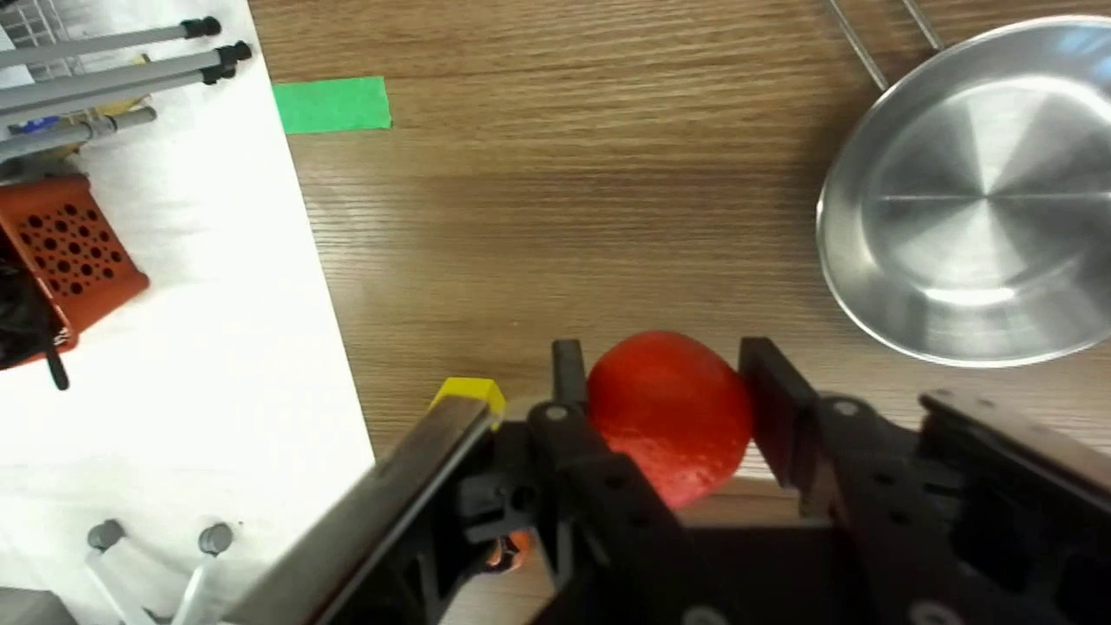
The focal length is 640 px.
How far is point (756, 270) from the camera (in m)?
0.30
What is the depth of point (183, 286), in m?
1.23
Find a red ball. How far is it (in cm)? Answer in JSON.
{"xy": [669, 393], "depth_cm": 15.0}
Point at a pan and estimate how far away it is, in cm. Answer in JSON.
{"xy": [966, 198], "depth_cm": 26.0}
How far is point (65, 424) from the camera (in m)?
1.55
